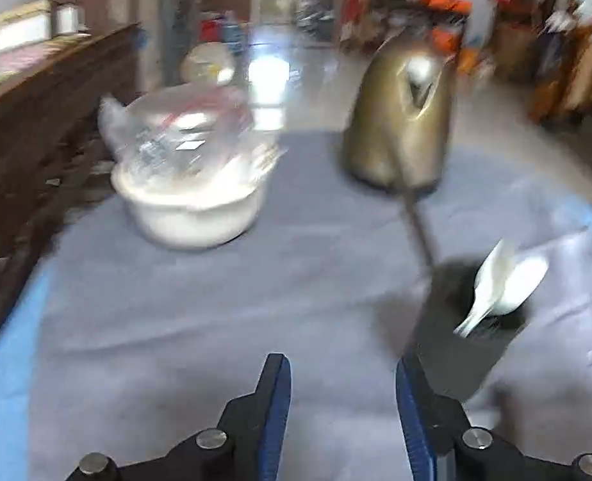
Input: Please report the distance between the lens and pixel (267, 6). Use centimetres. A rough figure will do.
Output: 408 cm
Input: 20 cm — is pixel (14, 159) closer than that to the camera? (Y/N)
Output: N
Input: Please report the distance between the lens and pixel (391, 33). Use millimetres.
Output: 3709 mm
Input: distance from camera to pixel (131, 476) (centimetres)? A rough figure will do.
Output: 7 cm
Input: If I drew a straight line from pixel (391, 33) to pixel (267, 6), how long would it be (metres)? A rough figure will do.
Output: 1.52 m
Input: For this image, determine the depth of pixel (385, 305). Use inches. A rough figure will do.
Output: 15 in
